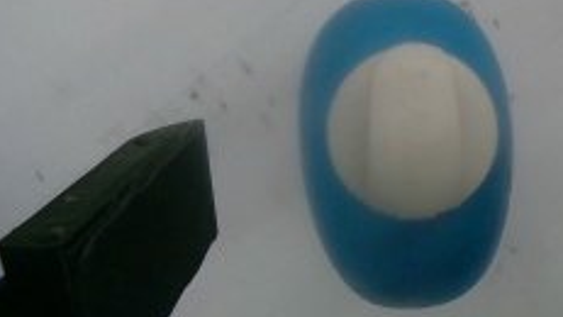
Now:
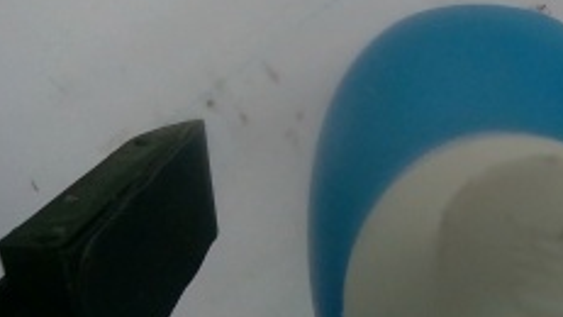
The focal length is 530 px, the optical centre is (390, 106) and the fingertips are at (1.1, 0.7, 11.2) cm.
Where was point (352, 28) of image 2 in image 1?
[311, 26]
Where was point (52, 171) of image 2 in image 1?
[56, 162]
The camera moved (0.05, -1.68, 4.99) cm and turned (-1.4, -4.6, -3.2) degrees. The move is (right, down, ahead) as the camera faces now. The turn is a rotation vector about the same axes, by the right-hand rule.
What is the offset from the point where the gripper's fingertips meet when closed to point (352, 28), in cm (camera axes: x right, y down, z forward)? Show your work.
In image 1: (311, 26)
Lens distortion: small
Corrected for the turn = (311, 26) rotated by (1.4, 4.6, 3.2) degrees = (359, 10)
Disparity in y = 10 − 28 = -18 px
Pixels from centre = 10 − 106 = -96 px
Depth = (focal length × move down − pixels from centre × move ahead) ÷ disparity = (530 × (-1.68) − (-96) × 4.99) ÷ (-18) = (-890.4 − (-479.04)) ÷ (-18) = -411.36 ÷ (-18) = 22.9 cm
Right of the camera = (x − centre x) × depth ÷ focal length = (352 − 390) × 22.9 ÷ 530 = -1.6 cm
Down from the camera = (y − centre y) × depth ÷ focal length = (28 − 106) × 22.9 ÷ 530 = -3.4 cm
From the fingertips = (right, down, depth) − fingertips = (-1.6, -3.4, 22.9) − (1.1, 0.7, 11.2) = (-2.7, -4.1, 11.7) cm
Would the fingertips close on that exact spot? no
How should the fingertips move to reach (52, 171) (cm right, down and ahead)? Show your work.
In image 1: (56, 162)
Lens distortion: small
Corrected for the turn = (56, 162) rotated by (1.4, 4.6, 3.2) degrees = (111, 130)
Disparity in x = 111 − 52 = 59 px
Pixels from centre = 111 − 390 = -279 px
Depth = (focal length × move right − pixels from centre × move ahead) ÷ disparity = (530 × 0.05 − (-279) × 4.99) ÷ 59 = (26.5 − (-1392.21)) ÷ 59 = 1418.71 ÷ 59 = 24.0 cm
Right of the camera = (x − centre x) × depth ÷ focal length = (52 − 390) × 24.0 ÷ 530 = -15.3 cm
Down from the camera = (y − centre y) × depth ÷ focal length = (171 − 106) × 24.0 ÷ 530 = 2.9 cm
From the fingertips = (right, down, depth) − fingertips = (-15.3, 2.9, 24.0) − (1.1, 0.7, 11.2) = (-16.4, 2.2, 12.8) cm
Would the fingertips close on that exact spot? no
